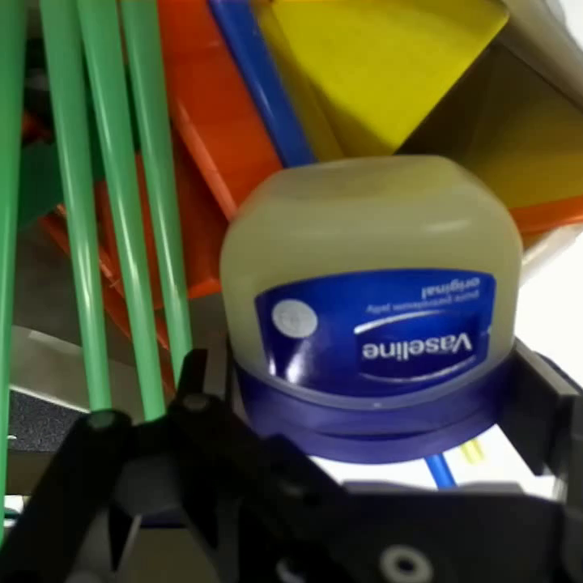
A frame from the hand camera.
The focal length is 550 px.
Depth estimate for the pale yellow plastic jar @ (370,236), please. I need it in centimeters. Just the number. 12.0
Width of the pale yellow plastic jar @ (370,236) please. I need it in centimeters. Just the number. 6.9
